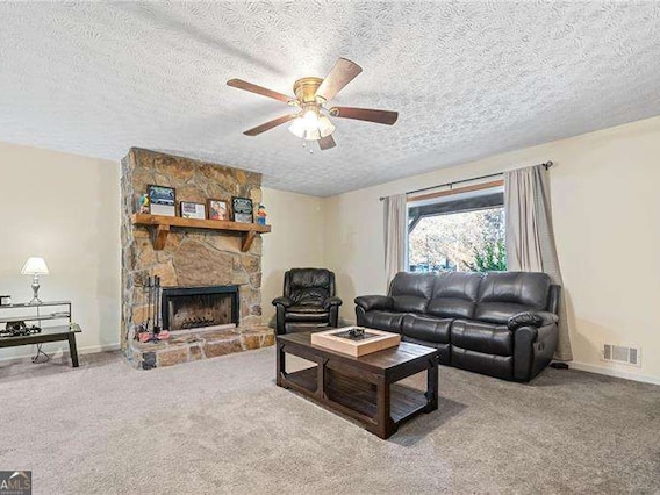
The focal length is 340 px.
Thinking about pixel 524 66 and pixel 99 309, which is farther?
pixel 99 309

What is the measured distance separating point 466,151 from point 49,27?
13.0ft

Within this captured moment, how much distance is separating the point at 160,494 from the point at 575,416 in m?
2.74

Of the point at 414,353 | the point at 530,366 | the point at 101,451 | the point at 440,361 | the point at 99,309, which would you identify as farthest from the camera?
the point at 99,309

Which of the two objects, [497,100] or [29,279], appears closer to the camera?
[497,100]

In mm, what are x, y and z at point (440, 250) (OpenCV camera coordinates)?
(1699, 44, 5138)

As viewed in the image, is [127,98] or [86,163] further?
[86,163]

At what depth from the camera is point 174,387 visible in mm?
3078

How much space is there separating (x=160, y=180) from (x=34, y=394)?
252 cm

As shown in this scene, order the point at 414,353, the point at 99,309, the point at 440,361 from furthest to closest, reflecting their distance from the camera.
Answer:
the point at 99,309 > the point at 440,361 > the point at 414,353

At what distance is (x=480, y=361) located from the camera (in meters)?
3.34

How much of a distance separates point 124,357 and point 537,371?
4.53 metres

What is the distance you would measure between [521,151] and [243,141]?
10.9 feet

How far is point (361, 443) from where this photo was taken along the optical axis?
6.92ft

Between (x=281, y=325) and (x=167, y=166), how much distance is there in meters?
2.67

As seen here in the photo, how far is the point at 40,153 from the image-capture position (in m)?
4.03

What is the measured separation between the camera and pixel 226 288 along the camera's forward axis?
4.74 metres

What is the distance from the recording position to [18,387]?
306 centimetres

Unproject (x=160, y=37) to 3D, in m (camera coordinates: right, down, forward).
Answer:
(-1.01, -1.26, 2.03)

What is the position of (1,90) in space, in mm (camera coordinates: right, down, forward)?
(-2551, -1225, 2627)

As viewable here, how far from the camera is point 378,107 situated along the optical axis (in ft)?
9.67

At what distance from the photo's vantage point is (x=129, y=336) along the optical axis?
4.08 metres

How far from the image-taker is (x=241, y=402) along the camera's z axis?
2730 mm
